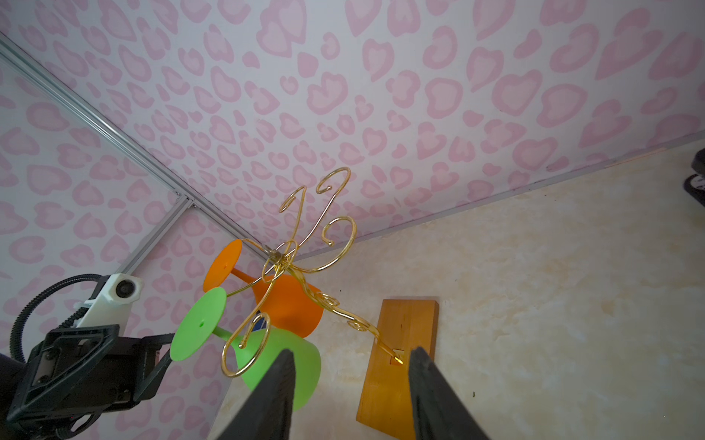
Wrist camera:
Prompt: what is distance between the spot at (166,380) and the spot at (599,65)
Use m. No need to be exact.
Response: 1.14

Prompt: Let me check the distance from the spot at (445,65) to the spot at (549,103). Use m. No need to be exact.
Response: 0.19

Prompt: How far back from the lens is the spot at (140,191)? Use m. No need to be exact.
Response: 0.74

Prompt: Where along the depth axis is the spot at (203,232), counting from the camera? Use m. No need to be exact.
Response: 0.85

Prompt: Depth estimate for the spot at (599,65), please. Use m. No need to be exact.
Response: 0.39

